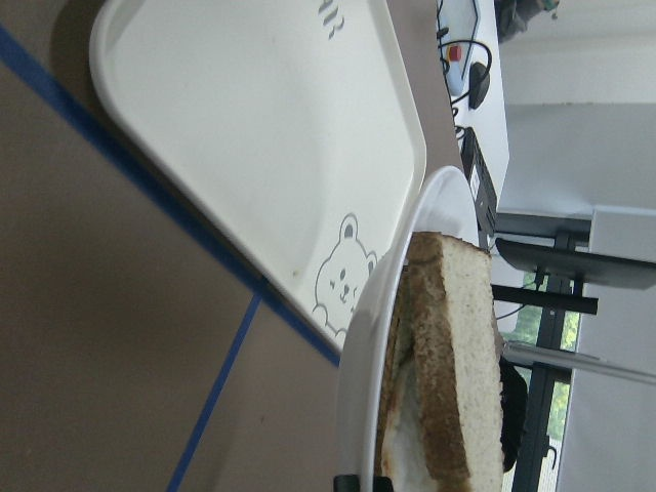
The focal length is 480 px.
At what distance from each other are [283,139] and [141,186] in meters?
0.121

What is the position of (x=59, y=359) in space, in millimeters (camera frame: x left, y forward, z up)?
(119, 211, -49)

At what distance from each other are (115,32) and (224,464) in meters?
0.269

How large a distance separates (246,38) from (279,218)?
0.389 feet

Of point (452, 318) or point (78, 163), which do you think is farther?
point (78, 163)

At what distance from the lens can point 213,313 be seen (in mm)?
295

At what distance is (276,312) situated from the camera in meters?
0.355

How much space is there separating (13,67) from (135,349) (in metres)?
0.140

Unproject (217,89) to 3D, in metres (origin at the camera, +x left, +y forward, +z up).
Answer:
(0.063, 0.270, 0.090)

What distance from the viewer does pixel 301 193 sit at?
1.183ft

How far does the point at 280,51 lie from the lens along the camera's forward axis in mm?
316

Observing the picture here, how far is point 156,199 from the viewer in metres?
0.245

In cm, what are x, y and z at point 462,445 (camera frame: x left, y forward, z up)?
(-4.8, 17.2, -7.1)

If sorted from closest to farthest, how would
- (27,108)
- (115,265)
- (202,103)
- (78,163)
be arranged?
1. (27,108)
2. (78,163)
3. (115,265)
4. (202,103)

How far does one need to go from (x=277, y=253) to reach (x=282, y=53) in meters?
0.136

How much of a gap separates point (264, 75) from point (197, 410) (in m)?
0.215

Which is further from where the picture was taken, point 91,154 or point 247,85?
point 247,85

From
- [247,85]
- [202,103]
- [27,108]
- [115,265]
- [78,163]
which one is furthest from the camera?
[247,85]

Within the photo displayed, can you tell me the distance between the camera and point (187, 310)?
274 mm

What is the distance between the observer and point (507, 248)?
0.997 metres

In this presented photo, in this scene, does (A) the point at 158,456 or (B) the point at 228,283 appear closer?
(A) the point at 158,456

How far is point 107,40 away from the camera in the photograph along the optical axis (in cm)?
20.7

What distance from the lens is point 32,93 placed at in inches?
7.31
